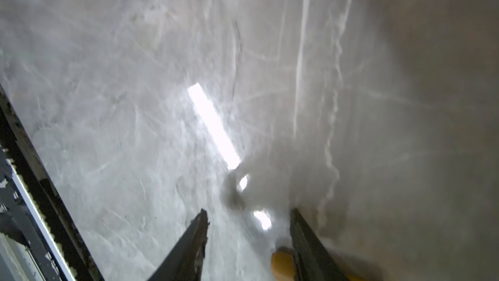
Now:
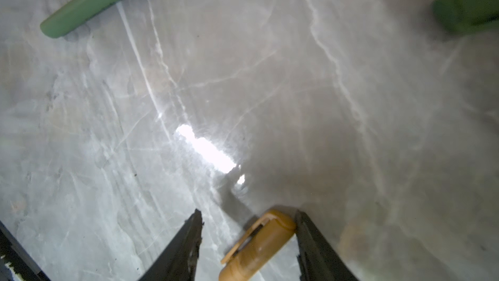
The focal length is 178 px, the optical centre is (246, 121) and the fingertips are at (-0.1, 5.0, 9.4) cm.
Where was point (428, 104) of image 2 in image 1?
out of view
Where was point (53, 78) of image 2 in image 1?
out of view
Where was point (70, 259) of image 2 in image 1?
[96, 192]
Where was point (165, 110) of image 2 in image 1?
[307, 100]
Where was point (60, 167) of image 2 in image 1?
[124, 93]
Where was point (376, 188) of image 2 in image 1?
out of view
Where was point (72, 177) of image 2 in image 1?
[135, 112]
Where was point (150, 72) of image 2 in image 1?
[313, 45]
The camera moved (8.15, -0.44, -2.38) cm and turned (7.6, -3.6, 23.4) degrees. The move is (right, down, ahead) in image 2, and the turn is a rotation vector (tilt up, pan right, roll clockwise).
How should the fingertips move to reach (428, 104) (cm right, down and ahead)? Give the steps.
In image 1: out of view, so can't triangulate
Depth ≈ 7.5 cm
Right of the camera = (x − centre x) × depth ÷ focal length = (428 − 246) × 7.5 ÷ 178 = 7.7 cm
Down from the camera = (y − centre y) × depth ÷ focal length = (104 − 121) × 7.5 ÷ 178 = -0.7 cm
Offset = (right, down, depth) − fingertips = (7.7, -0.7, 7.5) − (-0.1, 5.0, 9.4) = (7.8, -5.7, -1.9) cm
Between the fingers? no
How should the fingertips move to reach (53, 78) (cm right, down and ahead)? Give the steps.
In image 1: out of view, so can't triangulate
Depth ≈ 13.3 cm
Right of the camera ≈ -14.4 cm
Down from the camera ≈ -3.0 cm
Offset = (right, down, depth) − fingertips = (-14.4, -3.0, 13.3) − (-0.1, 5.0, 9.4) = (-14.3, -8.0, 3.9) cm
Between the fingers? no
